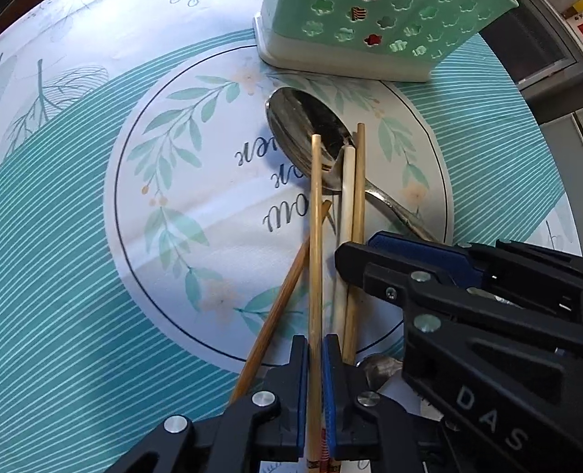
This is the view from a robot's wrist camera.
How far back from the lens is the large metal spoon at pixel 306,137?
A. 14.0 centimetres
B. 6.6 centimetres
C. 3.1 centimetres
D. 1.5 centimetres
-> A. 14.0 centimetres
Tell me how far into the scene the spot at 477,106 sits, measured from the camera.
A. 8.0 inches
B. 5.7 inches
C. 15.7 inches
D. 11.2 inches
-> A. 8.0 inches
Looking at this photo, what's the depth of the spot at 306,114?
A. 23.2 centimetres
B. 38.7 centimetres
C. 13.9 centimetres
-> C. 13.9 centimetres
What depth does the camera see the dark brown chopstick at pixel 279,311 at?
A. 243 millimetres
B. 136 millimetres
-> B. 136 millimetres
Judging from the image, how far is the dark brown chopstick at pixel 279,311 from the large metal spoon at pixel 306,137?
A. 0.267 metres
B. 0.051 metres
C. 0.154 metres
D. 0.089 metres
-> D. 0.089 metres
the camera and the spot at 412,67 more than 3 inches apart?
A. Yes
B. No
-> A. Yes
